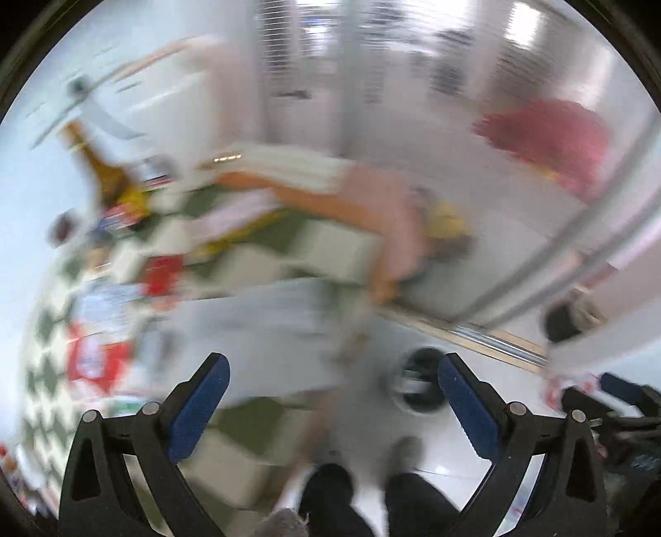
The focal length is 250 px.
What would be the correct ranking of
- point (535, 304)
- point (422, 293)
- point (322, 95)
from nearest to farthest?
point (322, 95)
point (535, 304)
point (422, 293)

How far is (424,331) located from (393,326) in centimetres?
14.6

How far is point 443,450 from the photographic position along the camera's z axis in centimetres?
82.8

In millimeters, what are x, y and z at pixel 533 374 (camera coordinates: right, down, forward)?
(1044, 477, 946)

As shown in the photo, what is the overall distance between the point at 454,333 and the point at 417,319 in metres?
0.196

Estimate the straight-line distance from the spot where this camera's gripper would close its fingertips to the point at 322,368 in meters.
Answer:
0.137

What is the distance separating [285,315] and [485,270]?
0.619m

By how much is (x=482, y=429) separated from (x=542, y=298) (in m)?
0.857

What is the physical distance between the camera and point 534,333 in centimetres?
103.8

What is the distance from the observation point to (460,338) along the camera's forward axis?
3.413 ft

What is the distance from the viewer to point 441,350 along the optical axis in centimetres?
78.2

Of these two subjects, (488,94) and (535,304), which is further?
(535,304)

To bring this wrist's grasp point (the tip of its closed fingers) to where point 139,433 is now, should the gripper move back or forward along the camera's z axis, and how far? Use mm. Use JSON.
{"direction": "back", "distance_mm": 81}

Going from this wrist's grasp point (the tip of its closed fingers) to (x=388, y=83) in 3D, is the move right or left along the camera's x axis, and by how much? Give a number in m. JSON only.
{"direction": "right", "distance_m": 0.098}

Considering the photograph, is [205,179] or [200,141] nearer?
[200,141]

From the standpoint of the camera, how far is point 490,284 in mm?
683

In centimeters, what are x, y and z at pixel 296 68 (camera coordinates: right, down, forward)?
(-6.8, -40.5, 35.1)

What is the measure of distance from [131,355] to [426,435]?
1045 mm

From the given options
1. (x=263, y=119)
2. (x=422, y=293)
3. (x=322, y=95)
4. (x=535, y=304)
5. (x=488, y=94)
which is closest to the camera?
(x=488, y=94)

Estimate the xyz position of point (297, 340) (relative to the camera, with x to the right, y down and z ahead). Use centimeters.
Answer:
(-3.8, 6.2, 26.8)

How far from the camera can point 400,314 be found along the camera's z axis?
42.61 inches

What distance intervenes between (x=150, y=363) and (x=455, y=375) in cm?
33.2

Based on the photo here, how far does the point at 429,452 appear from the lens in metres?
0.829

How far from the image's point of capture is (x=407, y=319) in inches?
42.29

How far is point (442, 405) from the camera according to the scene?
70.2cm

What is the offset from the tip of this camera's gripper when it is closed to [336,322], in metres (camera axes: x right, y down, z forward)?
(0.005, 0.009, 0.146)

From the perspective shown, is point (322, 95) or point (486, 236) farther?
point (486, 236)
